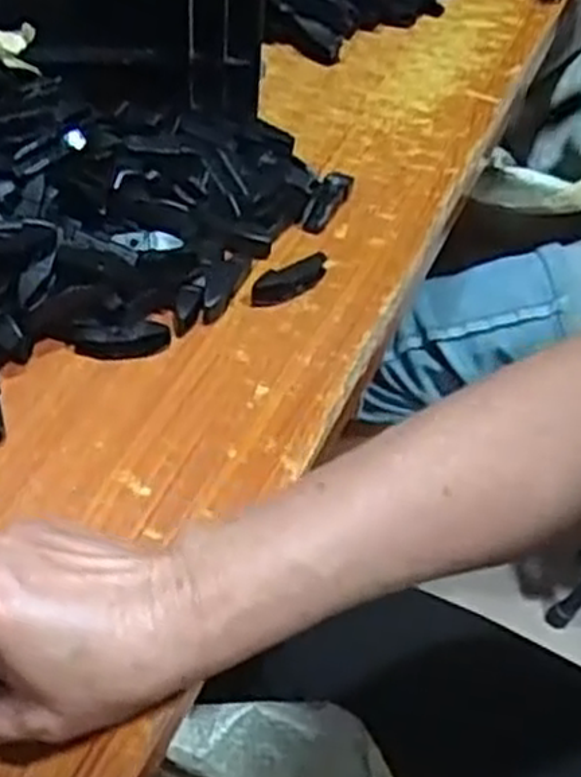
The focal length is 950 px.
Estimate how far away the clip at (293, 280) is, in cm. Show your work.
Endpoints: (250, 297), (327, 267)
Actual size ≈ 4.8 cm
Size in pixels = sqrt((327 - 250)^2 + (297 - 267)^2) = 83 px
Distance = focal length * actual size / size in pixels = 950 * 4.8 / 83 = 54.9 cm
